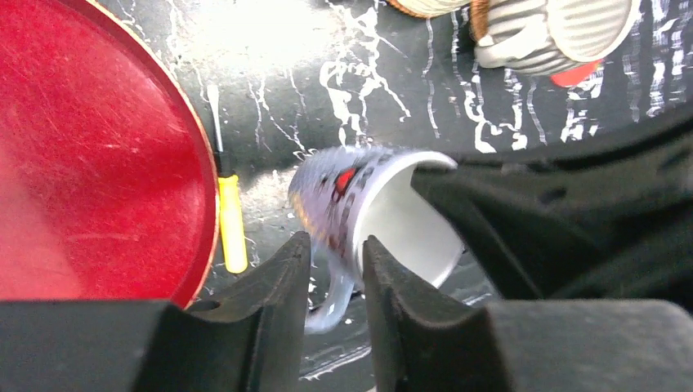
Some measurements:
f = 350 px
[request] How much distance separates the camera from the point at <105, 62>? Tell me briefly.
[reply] I'd say 23.4 centimetres.
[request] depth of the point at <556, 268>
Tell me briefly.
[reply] Approximately 12.2 centimetres.
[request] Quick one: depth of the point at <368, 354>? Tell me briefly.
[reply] That's 37.8 centimetres.
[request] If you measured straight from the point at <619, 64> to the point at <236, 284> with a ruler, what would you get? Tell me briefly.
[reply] ~49.8 centimetres
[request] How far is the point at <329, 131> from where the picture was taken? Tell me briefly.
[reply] Depth: 30.3 centimetres.
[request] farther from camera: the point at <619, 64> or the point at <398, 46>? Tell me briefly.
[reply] Looks like the point at <619, 64>.
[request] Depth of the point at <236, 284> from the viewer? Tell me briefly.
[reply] The camera is 9.2 centimetres from the point at <236, 284>.
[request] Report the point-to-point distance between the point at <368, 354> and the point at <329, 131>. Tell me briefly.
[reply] approx 24.1 centimetres
